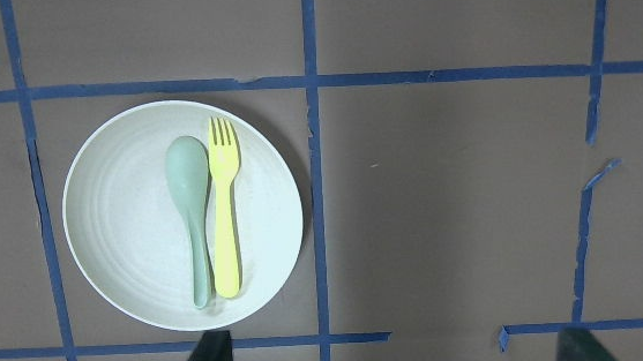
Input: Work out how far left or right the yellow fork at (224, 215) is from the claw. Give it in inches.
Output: left 5.1
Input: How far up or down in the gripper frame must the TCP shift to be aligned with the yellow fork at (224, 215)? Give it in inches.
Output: down 1.1
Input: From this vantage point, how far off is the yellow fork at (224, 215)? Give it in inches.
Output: 18.2
